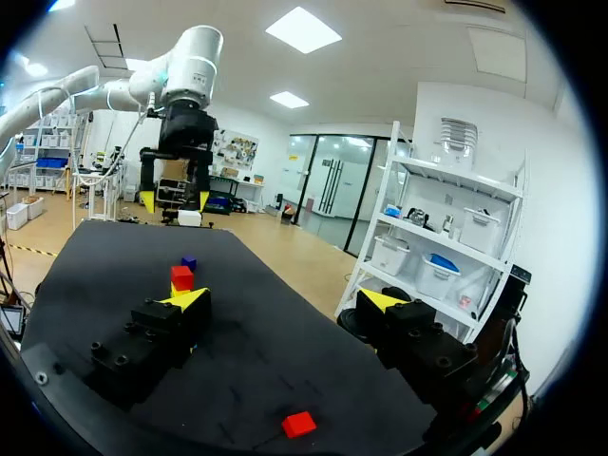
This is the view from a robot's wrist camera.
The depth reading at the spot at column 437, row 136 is 136cm.
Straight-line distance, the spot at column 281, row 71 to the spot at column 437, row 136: 223cm.
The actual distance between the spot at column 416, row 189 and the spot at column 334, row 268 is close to 161cm.
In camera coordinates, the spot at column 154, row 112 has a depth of 24cm.
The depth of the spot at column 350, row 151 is 352cm.
